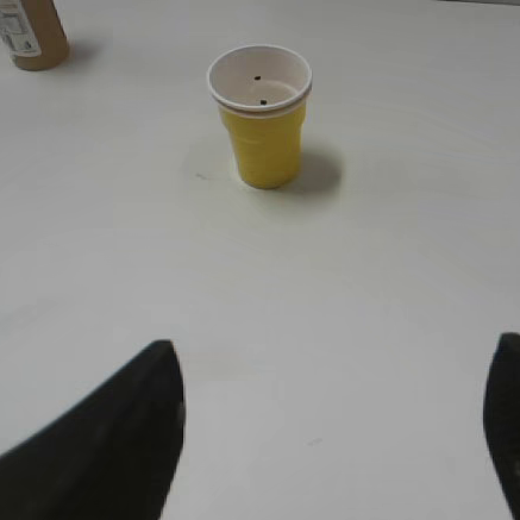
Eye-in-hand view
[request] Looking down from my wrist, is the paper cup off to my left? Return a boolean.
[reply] True
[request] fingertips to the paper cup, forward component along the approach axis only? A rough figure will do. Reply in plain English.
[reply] 0.29 meters from the fingertips.
